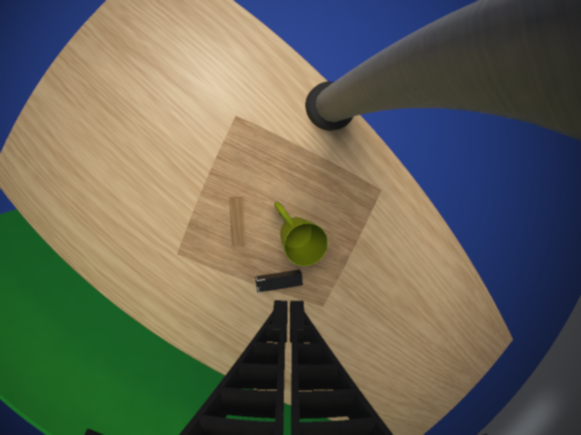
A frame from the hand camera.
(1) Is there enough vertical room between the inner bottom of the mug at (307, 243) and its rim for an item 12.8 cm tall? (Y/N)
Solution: N
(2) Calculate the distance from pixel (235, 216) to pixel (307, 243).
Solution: about 14.1 cm
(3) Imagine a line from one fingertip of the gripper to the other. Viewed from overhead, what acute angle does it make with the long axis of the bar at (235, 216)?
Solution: about 89°
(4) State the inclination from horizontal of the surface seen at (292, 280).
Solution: about 1°
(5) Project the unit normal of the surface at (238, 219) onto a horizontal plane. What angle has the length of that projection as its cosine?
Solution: about 90°
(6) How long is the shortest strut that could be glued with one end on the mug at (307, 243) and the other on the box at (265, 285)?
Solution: about 4.1 cm
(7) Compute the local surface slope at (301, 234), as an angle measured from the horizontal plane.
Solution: about 0°
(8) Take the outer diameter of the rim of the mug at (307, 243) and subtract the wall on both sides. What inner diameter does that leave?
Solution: about 7.0 cm
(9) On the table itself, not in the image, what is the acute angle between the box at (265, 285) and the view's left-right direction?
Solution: about 5°
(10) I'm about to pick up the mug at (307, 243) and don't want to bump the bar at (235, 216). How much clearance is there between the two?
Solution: about 5.5 cm
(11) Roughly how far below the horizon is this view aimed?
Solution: about 74°
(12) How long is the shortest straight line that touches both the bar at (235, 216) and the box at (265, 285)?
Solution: about 6.5 cm
